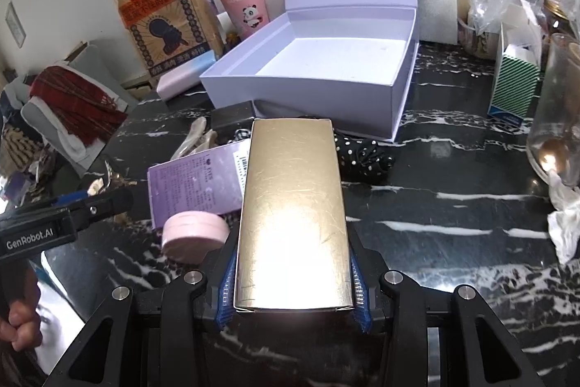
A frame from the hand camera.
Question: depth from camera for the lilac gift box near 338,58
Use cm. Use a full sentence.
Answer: Relative to the camera, the lilac gift box near 338,58 sits at a depth of 33.2 cm.

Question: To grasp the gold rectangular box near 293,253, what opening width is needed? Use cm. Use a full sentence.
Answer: In reality, the gold rectangular box near 293,253 is 4.2 cm wide.

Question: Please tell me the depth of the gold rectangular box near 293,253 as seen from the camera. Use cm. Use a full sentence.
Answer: The distance from the camera to the gold rectangular box near 293,253 is 9.1 cm.

